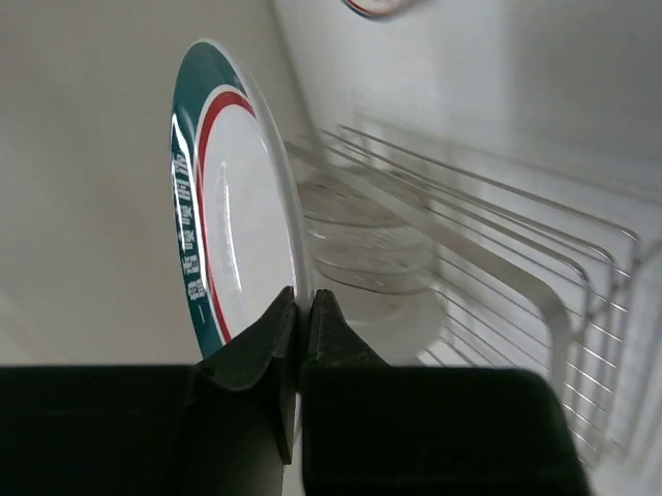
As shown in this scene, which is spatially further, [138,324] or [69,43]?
[138,324]

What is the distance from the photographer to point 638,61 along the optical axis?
20.5 cm

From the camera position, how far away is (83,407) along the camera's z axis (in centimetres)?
3.2

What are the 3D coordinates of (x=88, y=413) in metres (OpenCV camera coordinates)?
(-0.018, 0.013, 0.032)

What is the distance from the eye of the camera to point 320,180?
419 millimetres

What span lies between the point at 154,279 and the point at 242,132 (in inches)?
21.05

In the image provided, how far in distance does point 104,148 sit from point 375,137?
36.8 centimetres

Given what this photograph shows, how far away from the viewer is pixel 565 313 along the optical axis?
7.67 inches

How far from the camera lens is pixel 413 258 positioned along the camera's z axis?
407mm

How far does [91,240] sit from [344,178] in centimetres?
41.0

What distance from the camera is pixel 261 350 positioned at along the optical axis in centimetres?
8.7

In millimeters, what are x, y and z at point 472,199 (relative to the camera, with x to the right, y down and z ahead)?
(138, -48, 377)

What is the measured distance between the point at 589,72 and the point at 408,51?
0.560ft

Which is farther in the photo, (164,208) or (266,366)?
(164,208)

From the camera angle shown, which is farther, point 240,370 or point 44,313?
point 44,313

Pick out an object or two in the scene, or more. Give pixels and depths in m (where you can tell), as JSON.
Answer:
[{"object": "plates", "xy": [362, 248], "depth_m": 0.384}, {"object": "round white plate", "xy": [243, 207], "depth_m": 0.216}, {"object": "wire dish rack", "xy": [497, 238]}]

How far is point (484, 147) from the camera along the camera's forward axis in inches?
13.14

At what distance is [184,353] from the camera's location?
742mm
